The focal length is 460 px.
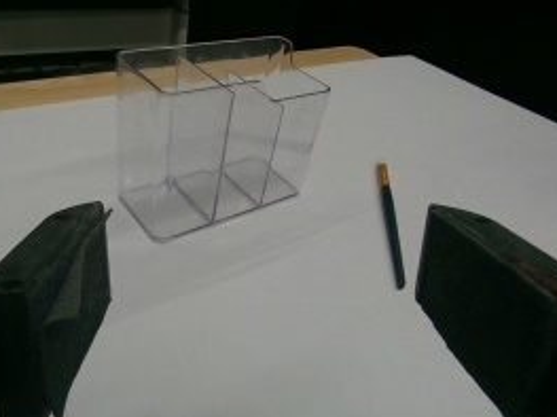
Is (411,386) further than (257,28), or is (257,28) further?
(257,28)

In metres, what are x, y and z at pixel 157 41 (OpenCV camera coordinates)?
(-0.498, -0.688, 1.844)

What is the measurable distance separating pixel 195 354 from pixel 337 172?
224mm

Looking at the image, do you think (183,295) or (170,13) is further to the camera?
(170,13)

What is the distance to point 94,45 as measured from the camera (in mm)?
1694

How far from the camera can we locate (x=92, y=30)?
1646 millimetres

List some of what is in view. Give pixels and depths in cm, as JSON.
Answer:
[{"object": "organizer", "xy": [221, 134], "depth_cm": 26.3}, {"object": "brush", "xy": [388, 221], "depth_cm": 35.2}]

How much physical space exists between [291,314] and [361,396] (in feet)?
0.185

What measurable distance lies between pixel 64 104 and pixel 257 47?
0.198 meters

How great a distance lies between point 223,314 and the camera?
0.249 meters

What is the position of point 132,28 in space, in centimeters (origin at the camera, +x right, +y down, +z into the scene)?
(-57.2, -70.4, 174.0)

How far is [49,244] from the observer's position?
7.4cm

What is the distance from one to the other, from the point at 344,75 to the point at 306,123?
0.324 metres

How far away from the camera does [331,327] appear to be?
10.24 inches

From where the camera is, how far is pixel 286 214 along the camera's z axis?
0.337m

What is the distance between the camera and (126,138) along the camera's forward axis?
0.272 m

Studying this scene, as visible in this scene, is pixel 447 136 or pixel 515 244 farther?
pixel 447 136

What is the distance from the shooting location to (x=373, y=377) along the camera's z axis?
239mm
